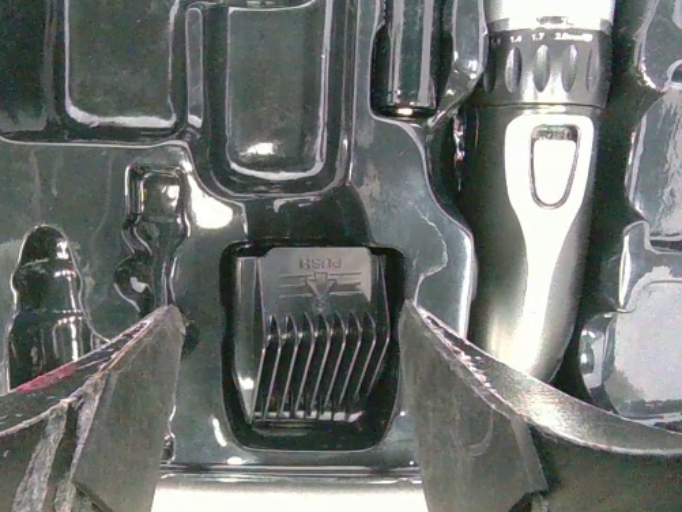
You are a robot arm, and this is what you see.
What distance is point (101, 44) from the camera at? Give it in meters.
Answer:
0.172 meters
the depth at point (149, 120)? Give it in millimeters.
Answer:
175 millimeters
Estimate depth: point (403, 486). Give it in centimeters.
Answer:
16.0 centimeters
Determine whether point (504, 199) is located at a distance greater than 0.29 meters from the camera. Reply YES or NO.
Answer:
NO
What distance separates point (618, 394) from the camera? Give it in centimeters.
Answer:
17.2 centimeters
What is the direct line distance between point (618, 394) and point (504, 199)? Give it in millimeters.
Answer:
74 millimeters
